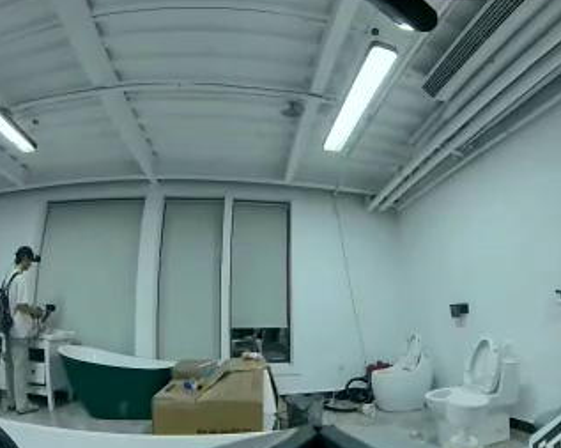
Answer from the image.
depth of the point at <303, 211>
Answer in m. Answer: approximately 3.83 m
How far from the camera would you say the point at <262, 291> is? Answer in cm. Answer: approximately 344 cm
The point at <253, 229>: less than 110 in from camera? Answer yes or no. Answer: no
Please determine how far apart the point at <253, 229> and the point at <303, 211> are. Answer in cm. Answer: approximately 74 cm
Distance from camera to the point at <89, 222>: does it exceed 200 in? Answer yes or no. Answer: no
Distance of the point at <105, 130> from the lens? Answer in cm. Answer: approximately 288 cm
